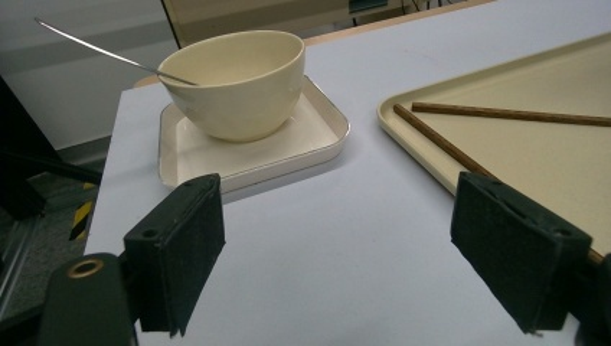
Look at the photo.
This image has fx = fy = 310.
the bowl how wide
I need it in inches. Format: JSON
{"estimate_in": 4.0}
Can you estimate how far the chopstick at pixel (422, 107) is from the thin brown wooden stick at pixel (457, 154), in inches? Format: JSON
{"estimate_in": 2.8}
